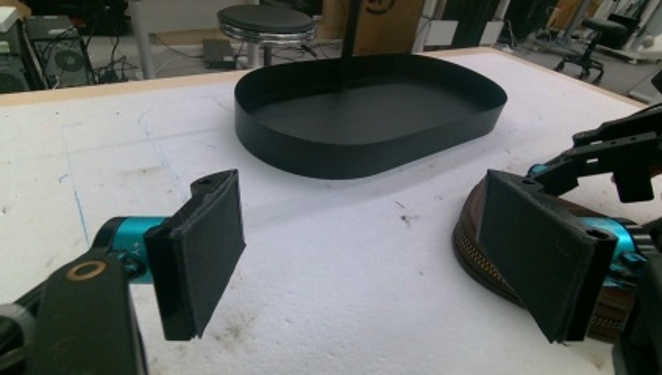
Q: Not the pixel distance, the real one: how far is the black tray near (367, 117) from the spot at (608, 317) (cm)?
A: 24.1 cm
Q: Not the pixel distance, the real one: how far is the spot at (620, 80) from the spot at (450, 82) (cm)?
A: 341.2 cm
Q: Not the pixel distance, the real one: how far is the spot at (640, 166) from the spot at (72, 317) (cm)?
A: 29.2 cm
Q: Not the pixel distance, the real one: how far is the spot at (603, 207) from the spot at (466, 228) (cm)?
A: 14.9 cm
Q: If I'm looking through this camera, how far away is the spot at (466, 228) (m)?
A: 0.211 m
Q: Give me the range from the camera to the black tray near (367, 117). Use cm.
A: 33.9 cm
